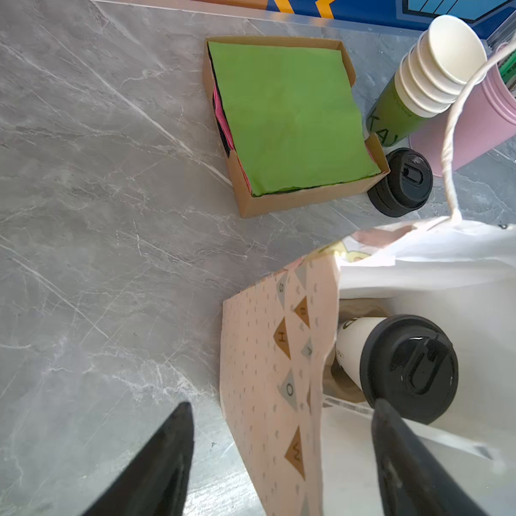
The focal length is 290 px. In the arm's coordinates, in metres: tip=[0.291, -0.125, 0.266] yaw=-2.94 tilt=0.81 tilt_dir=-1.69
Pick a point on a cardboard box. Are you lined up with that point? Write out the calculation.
Cardboard box: at (253, 207)
Spot straight below the gripper: (213, 367)
Error right in the image ≈ 0.031 m
Error up in the image ≈ 0.173 m
Image right, in the arm's axes = (cos(yaw), sin(yaw)) = (cos(-2.94), sin(-2.94)) = (-0.980, -0.200)
Image up, in the arm's axes = (-sin(yaw), cos(yaw)) = (0.200, -0.980)
Move = error right * image right + error up * image up = 0.031 * (-0.980, -0.200) + 0.173 * (0.200, -0.980) = (0.004, -0.176) m
Goal = tip + move = (0.291, -0.125) + (0.004, -0.176) = (0.295, -0.301) m
Length of the move = sqrt(0.004^2 + (-0.176)^2) = 0.176 m
Lined up (within 0.02 m)? 0.176 >= 0.02, so no
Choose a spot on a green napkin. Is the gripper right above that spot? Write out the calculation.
Green napkin: at (293, 115)
Spot straight below the gripper: (213, 367)
Error right in the image ≈ 0.078 m
Error up in the image ≈ 0.297 m
Image right, in the arm's axes = (cos(yaw), sin(yaw)) = (cos(-2.94), sin(-2.94)) = (-0.980, -0.200)
Image up, in the arm's axes = (-sin(yaw), cos(yaw)) = (0.200, -0.980)
Move = error right * image right + error up * image up = 0.078 * (-0.980, -0.200) + 0.297 * (0.200, -0.980) = (-0.017, -0.307) m
Goal = tip + move = (0.291, -0.125) + (-0.017, -0.307) = (0.274, -0.432) m
Length of the move = sqrt((-0.017)^2 + (-0.307)^2) = 0.307 m
Lined up (within 0.02 m)? 0.307 >= 0.02, so no
